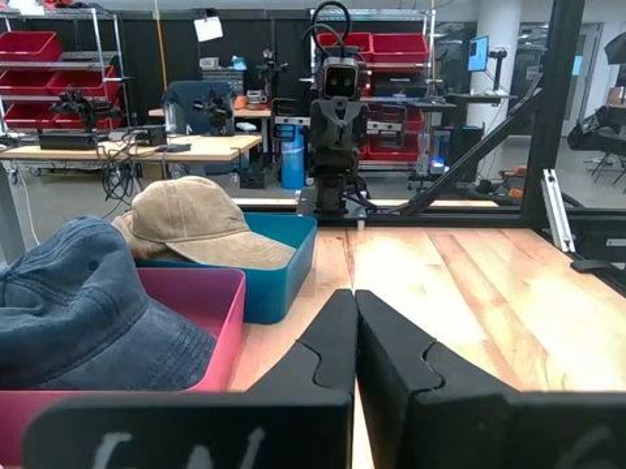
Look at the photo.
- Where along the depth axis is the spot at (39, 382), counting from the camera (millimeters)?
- 285 millimeters
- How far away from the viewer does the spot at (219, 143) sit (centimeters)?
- 232.4 centimeters
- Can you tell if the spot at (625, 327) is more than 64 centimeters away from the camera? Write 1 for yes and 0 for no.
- 0
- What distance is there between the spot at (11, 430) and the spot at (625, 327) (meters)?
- 0.575 meters
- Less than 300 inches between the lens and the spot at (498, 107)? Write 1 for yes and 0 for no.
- 1
